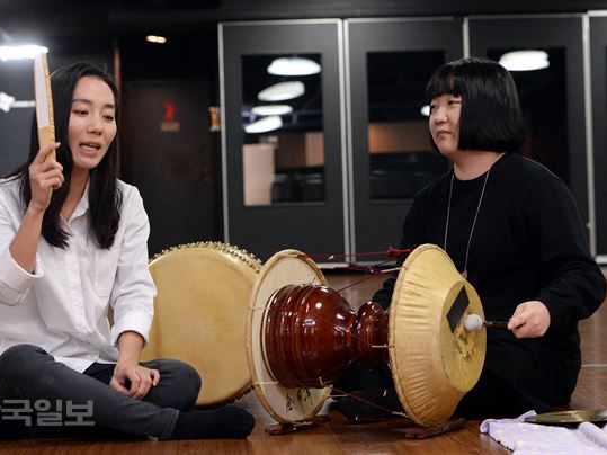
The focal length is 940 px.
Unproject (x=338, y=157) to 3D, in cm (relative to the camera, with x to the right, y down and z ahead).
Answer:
(33, -66, 886)

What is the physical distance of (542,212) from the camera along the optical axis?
2547 mm

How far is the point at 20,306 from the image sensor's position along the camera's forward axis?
2.41 meters

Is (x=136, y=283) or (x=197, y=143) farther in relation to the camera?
(x=197, y=143)

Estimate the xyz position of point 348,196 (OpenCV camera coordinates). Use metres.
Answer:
(0.43, -0.29, 8.91)

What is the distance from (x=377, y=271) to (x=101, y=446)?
827 millimetres

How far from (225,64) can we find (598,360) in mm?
5940

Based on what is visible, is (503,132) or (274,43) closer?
(503,132)

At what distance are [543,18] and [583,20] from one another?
385 millimetres

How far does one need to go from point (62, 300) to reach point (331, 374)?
0.71 m

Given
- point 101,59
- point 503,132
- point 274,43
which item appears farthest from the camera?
point 101,59

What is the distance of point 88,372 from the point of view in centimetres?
240

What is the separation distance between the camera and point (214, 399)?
277 cm

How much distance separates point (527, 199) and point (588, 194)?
21.9ft

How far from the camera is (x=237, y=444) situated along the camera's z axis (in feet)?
7.55

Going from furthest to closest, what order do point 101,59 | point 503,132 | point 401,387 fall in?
point 101,59 → point 503,132 → point 401,387

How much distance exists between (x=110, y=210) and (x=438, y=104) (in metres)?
0.96

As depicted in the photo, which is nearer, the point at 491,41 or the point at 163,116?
the point at 491,41

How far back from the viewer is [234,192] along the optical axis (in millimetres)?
8893

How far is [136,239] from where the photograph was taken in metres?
2.57

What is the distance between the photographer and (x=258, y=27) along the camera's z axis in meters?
8.82

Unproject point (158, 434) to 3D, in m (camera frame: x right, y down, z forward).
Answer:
(-0.36, 0.51, 2.33)

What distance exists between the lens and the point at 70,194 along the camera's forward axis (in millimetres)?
2498
